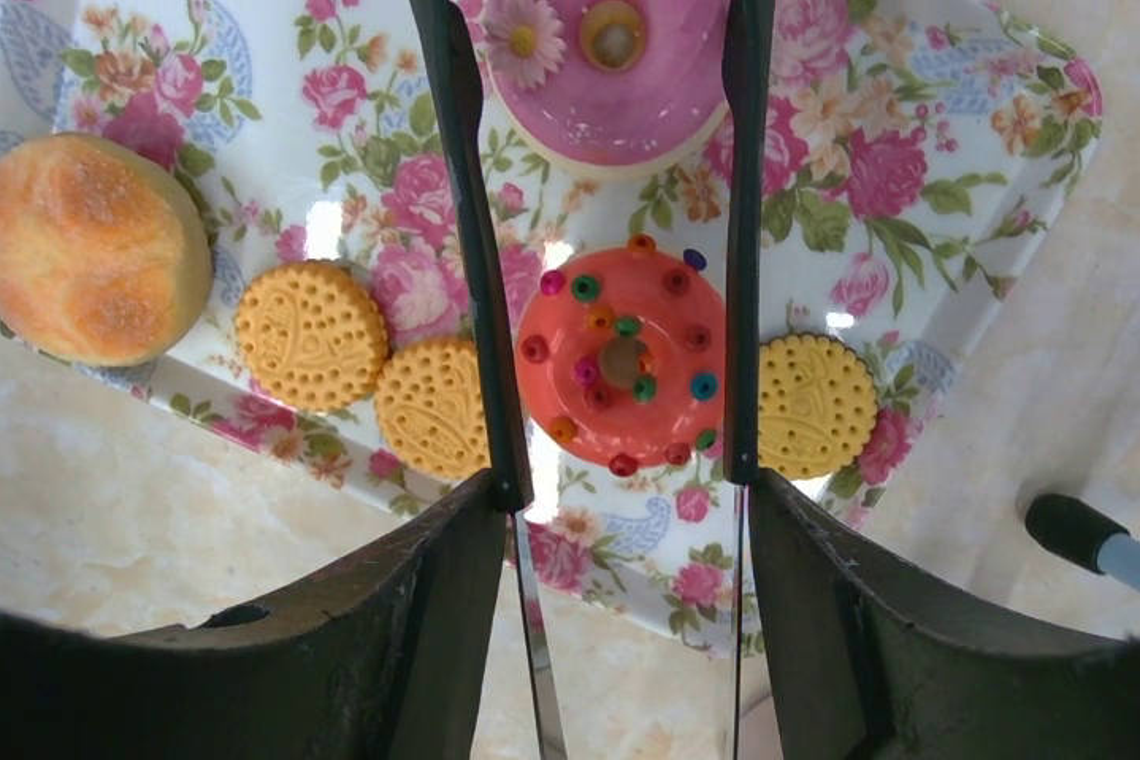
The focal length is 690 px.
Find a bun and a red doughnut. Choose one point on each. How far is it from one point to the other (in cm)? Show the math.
Bun: pixel (92, 253), depth ≈ 18.7 cm
Red doughnut: pixel (638, 411), depth ≈ 19.9 cm
Gap in the image plane ≈ 15.7 cm
Depth gap = 19.9 − 18.7 = 1.2 cm
Total distance = √(gap in the image plane² + depth gap²) = √(15.7² + 1.2²) = 15.7 cm
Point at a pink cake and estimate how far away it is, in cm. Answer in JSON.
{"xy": [604, 62], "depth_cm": 17.1}
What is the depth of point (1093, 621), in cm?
24.5
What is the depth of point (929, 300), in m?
0.214
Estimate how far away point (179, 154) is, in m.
0.213
